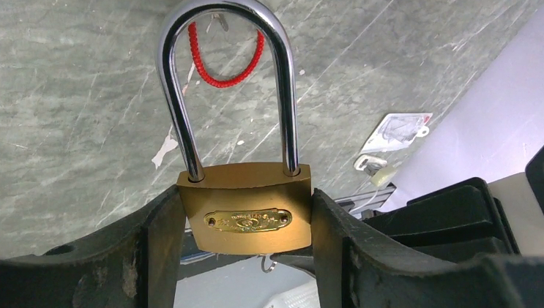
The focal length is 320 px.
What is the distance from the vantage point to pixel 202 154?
31.2 centimetres

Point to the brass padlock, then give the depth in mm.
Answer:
[247, 216], 136 mm

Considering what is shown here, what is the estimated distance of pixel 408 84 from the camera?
469mm

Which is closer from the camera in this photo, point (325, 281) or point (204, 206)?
point (325, 281)

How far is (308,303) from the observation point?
33.46 inches

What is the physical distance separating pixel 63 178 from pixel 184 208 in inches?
6.48

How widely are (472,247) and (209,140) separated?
0.736 ft

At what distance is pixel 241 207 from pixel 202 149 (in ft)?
0.605

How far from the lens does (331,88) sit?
1.188 ft

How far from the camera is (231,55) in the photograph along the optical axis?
25.5 centimetres

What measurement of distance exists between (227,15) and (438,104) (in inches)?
19.49

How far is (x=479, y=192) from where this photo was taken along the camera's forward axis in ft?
0.595

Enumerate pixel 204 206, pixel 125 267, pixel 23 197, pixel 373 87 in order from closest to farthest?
1. pixel 125 267
2. pixel 204 206
3. pixel 23 197
4. pixel 373 87

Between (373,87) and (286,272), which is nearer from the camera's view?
(373,87)

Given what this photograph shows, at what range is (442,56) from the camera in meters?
0.472

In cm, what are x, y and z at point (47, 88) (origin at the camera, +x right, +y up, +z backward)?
(-13.9, 4.1, -19.1)

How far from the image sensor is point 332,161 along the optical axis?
0.492 metres

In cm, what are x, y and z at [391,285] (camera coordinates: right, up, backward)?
(2.0, -2.2, -5.3)
